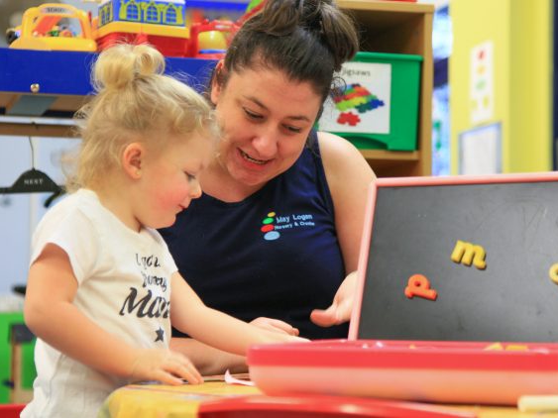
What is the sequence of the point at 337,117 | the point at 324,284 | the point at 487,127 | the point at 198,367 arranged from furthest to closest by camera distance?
1. the point at 487,127
2. the point at 337,117
3. the point at 324,284
4. the point at 198,367

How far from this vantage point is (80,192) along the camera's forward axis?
1109mm

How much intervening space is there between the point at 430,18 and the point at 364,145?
33 centimetres

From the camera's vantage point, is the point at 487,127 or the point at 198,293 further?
the point at 487,127

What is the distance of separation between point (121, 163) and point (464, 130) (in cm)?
382

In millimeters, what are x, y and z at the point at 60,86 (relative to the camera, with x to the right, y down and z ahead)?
(-405, -227, 1763)

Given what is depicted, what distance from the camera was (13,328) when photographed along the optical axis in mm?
4130

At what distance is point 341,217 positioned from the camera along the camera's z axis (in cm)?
155

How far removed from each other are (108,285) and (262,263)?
43 cm

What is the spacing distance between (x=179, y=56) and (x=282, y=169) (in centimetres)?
51

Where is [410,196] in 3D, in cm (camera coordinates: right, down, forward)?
(15, -1, 109)

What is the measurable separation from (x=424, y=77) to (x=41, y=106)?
88 cm

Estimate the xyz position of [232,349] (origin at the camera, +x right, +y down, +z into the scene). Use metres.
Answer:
(-0.06, 0.17, 1.17)

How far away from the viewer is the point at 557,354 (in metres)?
0.64

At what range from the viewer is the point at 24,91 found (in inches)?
68.3

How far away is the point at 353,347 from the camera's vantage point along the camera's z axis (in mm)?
719

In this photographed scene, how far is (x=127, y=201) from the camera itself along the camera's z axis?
3.72ft

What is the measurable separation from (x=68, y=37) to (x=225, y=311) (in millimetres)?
684

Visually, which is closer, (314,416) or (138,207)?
(314,416)

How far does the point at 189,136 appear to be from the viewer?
115 centimetres

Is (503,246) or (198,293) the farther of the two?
(198,293)

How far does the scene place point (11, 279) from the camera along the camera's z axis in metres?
4.81

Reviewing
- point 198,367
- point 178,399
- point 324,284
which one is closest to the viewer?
point 178,399
